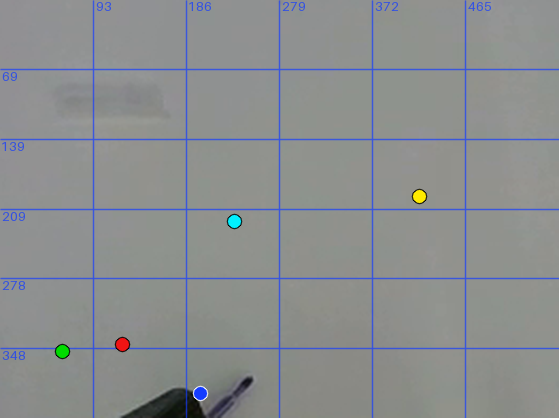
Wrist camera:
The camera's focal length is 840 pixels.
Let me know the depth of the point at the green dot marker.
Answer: 33.0cm from the camera.
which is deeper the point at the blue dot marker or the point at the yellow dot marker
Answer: The point at the yellow dot marker is further.
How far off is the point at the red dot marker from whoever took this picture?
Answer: It's about 33.4cm away.
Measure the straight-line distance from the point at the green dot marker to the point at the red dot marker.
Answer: Roughly 2.1cm in a straight line.
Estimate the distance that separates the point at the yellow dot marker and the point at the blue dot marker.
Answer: It comes to 13.8cm.
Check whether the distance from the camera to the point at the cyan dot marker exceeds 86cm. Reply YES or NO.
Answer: NO
